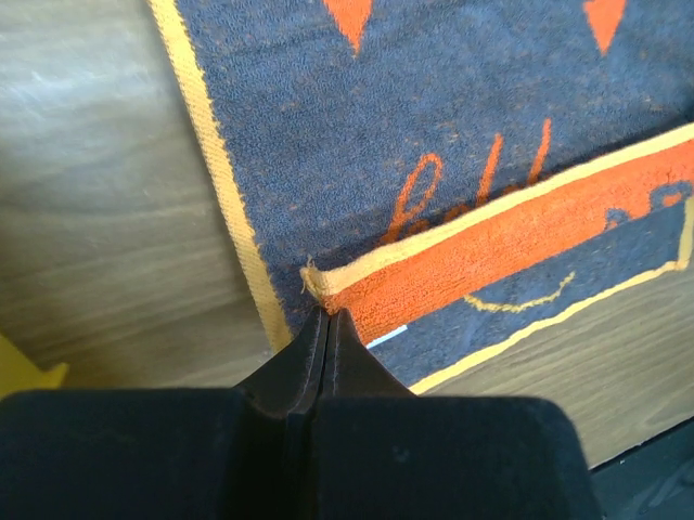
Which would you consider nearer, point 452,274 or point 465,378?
point 452,274

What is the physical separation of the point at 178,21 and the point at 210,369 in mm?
126

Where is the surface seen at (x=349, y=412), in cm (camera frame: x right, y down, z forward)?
(0.0, 1.1, 3.3)

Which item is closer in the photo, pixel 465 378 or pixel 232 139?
pixel 232 139

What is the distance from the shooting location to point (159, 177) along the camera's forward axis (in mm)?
147

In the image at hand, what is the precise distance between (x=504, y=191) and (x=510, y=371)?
10.5 centimetres

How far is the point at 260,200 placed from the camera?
0.16m

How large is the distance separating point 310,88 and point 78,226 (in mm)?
93

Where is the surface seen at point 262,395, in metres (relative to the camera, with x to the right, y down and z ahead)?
(-0.015, 0.023, 0.075)

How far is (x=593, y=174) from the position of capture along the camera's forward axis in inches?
7.40

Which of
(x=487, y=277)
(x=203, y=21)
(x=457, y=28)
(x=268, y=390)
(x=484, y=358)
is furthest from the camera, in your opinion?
(x=484, y=358)

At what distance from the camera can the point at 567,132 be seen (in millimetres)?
194

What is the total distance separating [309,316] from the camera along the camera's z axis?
0.14m

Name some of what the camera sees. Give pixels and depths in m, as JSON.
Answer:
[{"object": "grey towel", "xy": [454, 142], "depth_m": 0.176}]

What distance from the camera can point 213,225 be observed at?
15.8 cm

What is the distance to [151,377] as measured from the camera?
0.17m

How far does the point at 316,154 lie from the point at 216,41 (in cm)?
4.9

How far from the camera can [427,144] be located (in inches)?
6.80
